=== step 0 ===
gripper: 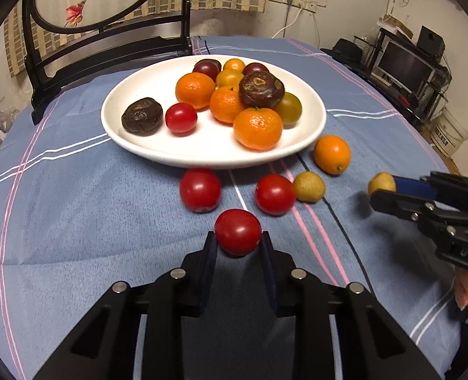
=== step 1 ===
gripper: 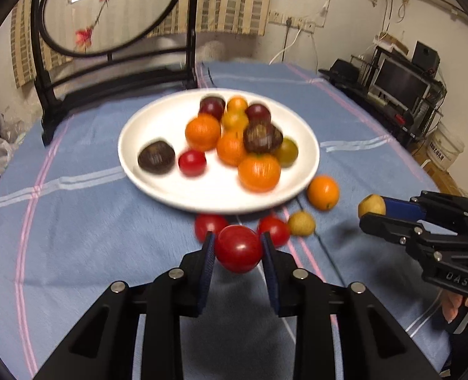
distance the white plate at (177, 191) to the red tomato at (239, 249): 4.5 in
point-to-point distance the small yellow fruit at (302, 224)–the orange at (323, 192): 1.8 in
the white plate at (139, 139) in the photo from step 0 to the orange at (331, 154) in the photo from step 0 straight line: 7.0 in
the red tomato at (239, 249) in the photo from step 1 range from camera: 4.1 in
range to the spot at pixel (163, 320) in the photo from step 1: 2.0 in
